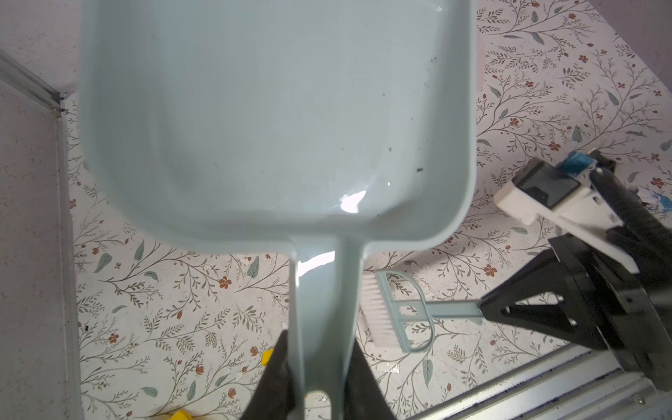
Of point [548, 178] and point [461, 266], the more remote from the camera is point [461, 266].
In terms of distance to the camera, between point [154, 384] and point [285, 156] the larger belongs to point [154, 384].
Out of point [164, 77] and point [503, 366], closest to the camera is point [164, 77].
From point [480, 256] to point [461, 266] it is 3.5 centimetres.
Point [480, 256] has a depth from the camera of 37.1 centimetres.
